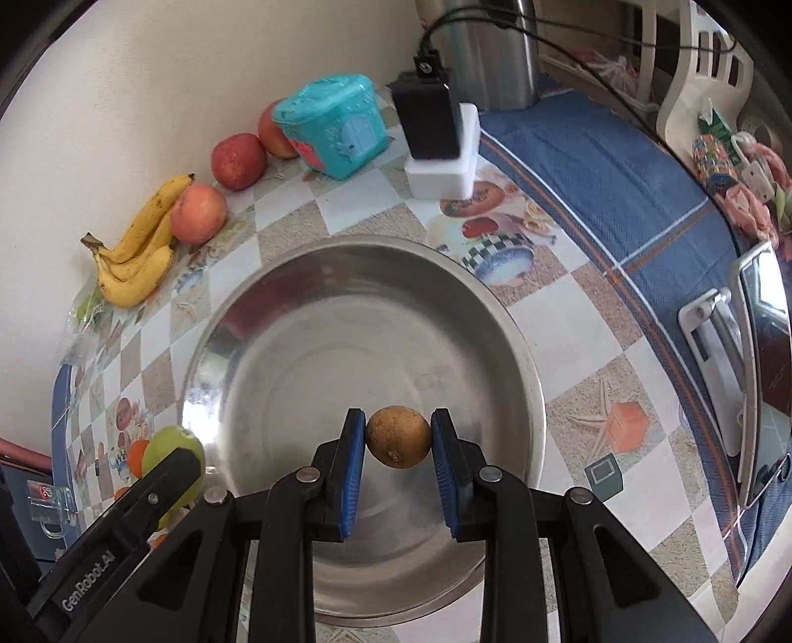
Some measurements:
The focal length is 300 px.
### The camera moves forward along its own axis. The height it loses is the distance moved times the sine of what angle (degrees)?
Approximately 62 deg.

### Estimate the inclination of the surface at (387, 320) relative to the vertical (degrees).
Approximately 83 deg.

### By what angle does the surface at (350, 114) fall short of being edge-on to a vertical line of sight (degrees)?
Approximately 6 deg.

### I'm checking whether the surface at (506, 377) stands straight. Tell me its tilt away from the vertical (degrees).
Approximately 26 deg.

